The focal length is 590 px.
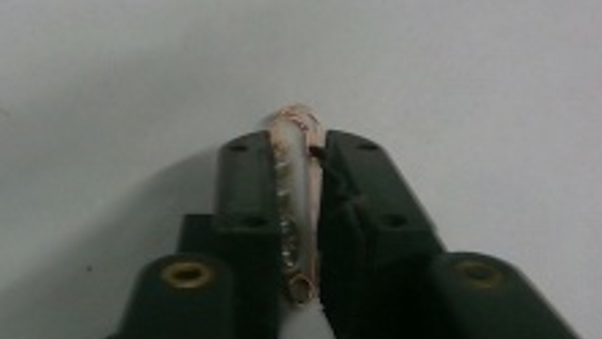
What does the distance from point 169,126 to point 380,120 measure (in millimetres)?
44

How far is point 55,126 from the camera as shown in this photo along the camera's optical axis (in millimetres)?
108

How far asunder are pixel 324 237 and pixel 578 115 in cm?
7.6

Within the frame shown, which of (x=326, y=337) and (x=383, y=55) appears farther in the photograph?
(x=383, y=55)

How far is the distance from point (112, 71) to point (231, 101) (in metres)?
0.025

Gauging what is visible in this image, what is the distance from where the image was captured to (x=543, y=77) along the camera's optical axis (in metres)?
0.137

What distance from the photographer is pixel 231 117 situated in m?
0.117

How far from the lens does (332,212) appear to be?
0.088 metres

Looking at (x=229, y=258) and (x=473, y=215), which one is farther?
(x=473, y=215)

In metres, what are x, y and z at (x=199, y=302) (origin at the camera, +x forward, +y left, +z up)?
(0.064, 0.011, -0.015)

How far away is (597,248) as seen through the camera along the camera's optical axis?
126mm

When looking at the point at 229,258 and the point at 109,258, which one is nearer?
the point at 229,258

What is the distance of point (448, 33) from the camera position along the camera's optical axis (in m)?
0.135

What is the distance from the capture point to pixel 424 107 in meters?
0.128

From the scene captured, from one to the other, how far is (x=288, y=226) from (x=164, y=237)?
0.082 ft

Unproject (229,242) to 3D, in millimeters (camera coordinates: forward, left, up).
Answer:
(74, 9, -9)

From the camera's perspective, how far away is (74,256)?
0.333ft
